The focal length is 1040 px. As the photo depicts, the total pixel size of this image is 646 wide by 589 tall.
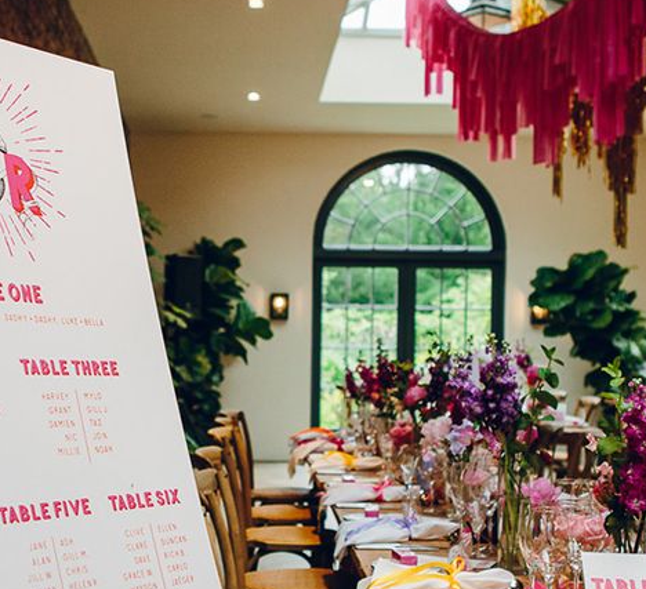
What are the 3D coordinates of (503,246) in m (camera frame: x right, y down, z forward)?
(2.08, -0.56, 11.97)

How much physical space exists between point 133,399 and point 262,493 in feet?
14.3

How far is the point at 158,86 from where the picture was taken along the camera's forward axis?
977cm

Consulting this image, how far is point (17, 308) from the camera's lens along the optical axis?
5.69ft

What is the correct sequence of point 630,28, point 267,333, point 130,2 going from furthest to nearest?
point 267,333
point 130,2
point 630,28

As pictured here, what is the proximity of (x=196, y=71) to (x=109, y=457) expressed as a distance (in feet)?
25.4

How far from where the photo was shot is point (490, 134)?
19.1 feet

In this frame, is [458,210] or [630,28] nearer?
[630,28]

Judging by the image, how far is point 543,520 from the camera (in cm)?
227

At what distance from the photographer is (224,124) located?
11.6 meters

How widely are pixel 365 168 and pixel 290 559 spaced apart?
22.0 ft

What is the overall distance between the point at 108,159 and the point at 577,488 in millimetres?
1400

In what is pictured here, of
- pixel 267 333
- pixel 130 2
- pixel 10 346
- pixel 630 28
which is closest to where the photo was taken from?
pixel 10 346

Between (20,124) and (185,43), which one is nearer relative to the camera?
(20,124)

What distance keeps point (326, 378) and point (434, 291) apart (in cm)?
160

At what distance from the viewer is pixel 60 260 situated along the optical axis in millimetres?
1830

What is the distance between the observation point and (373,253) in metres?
12.0

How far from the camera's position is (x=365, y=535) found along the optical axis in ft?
9.87

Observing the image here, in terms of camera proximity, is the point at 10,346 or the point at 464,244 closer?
the point at 10,346

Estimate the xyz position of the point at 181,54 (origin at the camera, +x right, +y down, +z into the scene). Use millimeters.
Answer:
(-1139, -1943, 8638)

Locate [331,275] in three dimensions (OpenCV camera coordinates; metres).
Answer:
(0.11, -0.22, 12.10)

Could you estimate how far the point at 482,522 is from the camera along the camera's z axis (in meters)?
2.77

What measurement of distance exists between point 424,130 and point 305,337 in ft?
8.82
